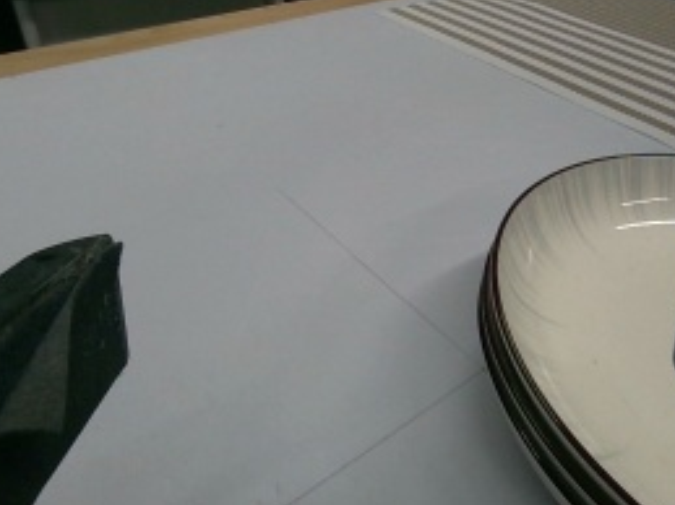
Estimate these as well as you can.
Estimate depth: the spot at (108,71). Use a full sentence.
The picture puts the spot at (108,71) at a depth of 38.8 cm.

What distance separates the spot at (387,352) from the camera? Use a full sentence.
The depth of the spot at (387,352) is 20.9 cm.

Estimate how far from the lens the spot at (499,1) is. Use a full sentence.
The spot at (499,1) sits 52.5 cm from the camera.

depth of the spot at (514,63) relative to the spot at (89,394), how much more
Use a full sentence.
Along the optical axis, the spot at (514,63) is offset behind the spot at (89,394) by 33.8 cm.

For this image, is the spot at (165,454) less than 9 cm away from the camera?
nope

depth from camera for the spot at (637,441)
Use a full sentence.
The camera's distance to the spot at (637,441) comes out to 17.4 cm.

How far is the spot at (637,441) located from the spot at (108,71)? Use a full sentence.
The Euclidean distance from the spot at (637,441) to the spot at (108,71) measures 37.7 cm.

